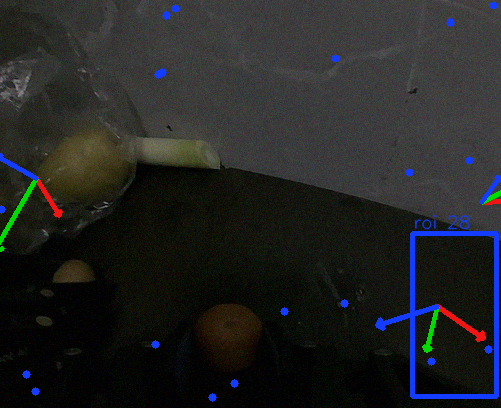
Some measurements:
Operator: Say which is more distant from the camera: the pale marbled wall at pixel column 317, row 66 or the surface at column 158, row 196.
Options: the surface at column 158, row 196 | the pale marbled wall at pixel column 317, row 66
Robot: the surface at column 158, row 196
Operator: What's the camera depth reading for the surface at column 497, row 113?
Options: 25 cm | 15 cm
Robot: 15 cm
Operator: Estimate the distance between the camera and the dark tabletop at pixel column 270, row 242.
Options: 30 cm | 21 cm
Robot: 21 cm
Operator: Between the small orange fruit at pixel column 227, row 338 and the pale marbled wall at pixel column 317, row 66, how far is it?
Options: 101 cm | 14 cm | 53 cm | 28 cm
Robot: 14 cm
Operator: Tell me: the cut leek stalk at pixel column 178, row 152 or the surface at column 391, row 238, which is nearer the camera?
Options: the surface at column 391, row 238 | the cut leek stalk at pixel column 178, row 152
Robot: the surface at column 391, row 238
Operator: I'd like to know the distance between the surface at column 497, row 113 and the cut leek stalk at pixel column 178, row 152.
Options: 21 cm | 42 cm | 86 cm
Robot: 21 cm
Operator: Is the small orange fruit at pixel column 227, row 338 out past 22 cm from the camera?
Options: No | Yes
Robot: No
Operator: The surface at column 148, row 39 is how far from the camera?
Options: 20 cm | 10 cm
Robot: 20 cm
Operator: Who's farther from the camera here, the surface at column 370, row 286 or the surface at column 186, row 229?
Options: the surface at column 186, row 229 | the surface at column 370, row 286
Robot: the surface at column 186, row 229
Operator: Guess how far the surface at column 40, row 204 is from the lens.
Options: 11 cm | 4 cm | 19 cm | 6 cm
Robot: 19 cm
